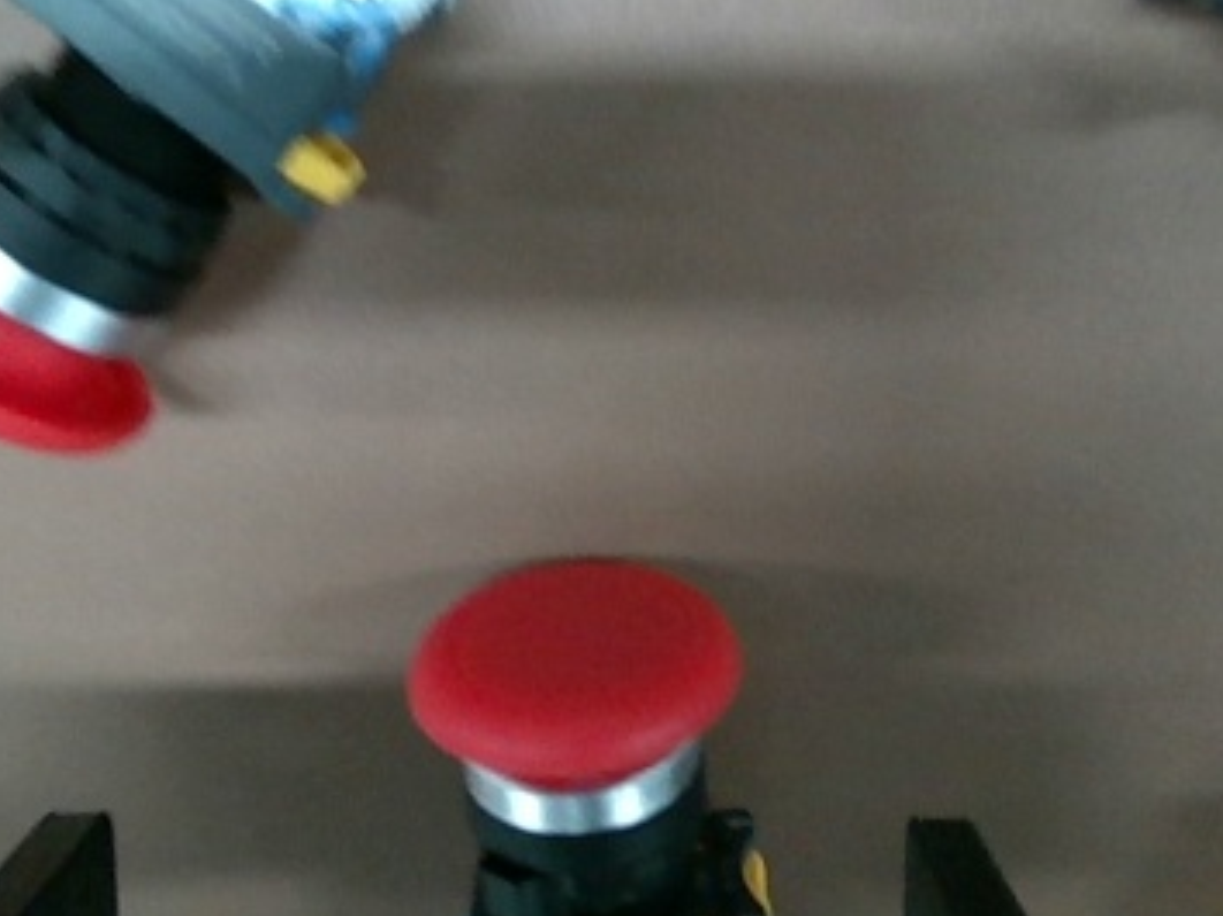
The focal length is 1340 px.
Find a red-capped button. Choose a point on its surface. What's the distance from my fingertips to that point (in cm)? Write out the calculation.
Where the fingertips would meet: at (514, 846), depth ~ 16.4 cm
Red-capped button: at (568, 672), depth ~ 15.6 cm
Forward = object depth - fingertip depth = 15.6 - 16.4 = -0.8 cm
Right of the fingertips ~ 0.7 cm
Down from the fingertips ~ -2.4 cm
Total distance = sqrt(forward**2 + right**2 + down**2) = sqrt((-0.8)**2 + 0.7**2 + (-2.4)**2) = 2.6 cm
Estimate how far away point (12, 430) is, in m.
0.141
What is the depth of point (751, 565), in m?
0.177
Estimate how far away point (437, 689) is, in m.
0.156
